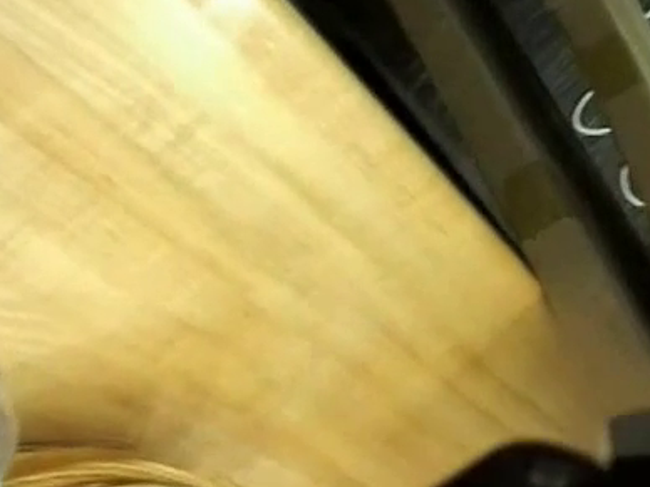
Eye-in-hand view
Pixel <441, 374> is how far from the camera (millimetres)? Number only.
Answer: 727
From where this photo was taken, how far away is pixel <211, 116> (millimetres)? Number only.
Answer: 525
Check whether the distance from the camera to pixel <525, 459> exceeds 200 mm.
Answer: nope
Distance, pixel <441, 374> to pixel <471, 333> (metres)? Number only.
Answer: 0.032
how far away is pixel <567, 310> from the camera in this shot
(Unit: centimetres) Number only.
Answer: 70.8
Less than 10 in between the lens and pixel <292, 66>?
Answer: nope
